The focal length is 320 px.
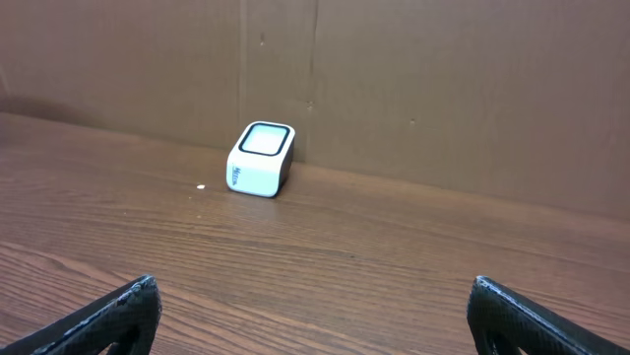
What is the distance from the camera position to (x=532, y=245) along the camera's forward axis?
0.46 metres

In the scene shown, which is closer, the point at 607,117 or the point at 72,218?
the point at 72,218

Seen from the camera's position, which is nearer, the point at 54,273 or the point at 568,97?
the point at 54,273

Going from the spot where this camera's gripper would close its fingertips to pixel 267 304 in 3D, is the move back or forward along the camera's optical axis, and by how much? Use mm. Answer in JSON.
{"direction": "forward", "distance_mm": 229}

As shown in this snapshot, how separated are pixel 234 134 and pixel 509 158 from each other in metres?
0.54

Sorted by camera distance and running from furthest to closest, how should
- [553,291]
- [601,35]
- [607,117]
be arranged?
[607,117] > [601,35] > [553,291]

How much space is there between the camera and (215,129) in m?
0.69

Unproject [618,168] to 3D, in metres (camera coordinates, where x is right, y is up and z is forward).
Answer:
(0.515, 0.014, 0.532)

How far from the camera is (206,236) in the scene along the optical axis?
417 mm

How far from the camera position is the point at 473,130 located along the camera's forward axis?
0.56 meters

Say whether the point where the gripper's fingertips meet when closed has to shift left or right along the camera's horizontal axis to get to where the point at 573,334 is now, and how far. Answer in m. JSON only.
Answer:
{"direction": "right", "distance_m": 0.050}

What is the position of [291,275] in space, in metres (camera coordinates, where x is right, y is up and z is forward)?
(-0.023, -0.113, 0.365)

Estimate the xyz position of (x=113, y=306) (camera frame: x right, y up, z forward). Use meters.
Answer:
(-0.047, -0.031, 0.075)

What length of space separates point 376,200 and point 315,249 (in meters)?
0.18

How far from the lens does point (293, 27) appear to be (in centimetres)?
57.2

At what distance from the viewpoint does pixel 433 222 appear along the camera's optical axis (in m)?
0.50

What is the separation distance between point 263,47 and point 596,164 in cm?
61.9

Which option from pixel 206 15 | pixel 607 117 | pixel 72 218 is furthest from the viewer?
pixel 206 15

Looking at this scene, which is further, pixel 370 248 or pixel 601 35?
pixel 601 35

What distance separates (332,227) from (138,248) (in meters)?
0.25

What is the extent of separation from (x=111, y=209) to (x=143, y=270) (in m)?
0.15

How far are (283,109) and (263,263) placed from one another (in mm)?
351

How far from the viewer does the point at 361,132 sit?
0.62 metres

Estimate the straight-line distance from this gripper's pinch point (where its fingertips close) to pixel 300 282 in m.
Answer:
0.28

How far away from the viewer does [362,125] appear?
2.003 ft

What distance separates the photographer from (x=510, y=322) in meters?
0.07

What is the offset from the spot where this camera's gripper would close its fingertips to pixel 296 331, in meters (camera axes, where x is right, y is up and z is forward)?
(-0.014, -0.110, 0.203)
